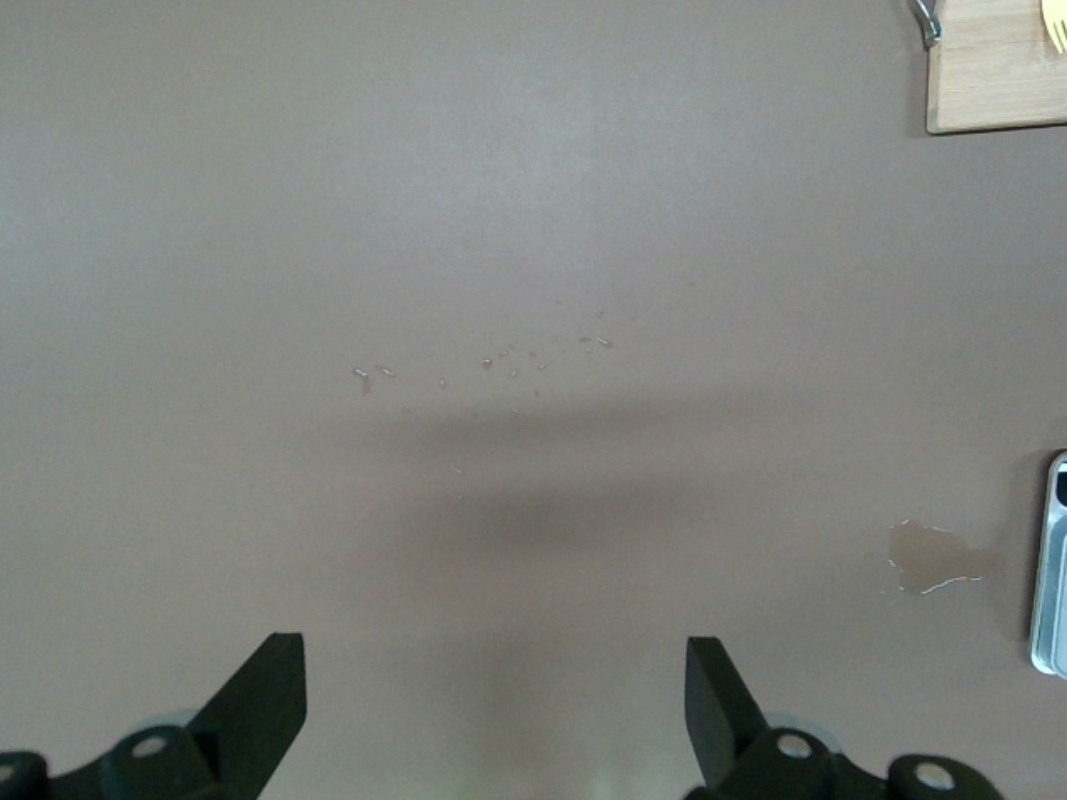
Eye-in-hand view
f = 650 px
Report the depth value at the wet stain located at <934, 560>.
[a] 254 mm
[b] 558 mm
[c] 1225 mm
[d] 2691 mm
b
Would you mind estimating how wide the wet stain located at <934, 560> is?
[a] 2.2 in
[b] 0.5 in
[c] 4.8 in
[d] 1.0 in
a
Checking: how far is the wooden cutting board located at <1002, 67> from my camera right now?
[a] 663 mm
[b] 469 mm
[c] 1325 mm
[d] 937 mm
b
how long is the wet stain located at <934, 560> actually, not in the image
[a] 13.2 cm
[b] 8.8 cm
b
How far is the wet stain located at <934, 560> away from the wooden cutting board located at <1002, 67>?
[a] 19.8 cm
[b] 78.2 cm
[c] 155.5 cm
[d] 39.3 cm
d
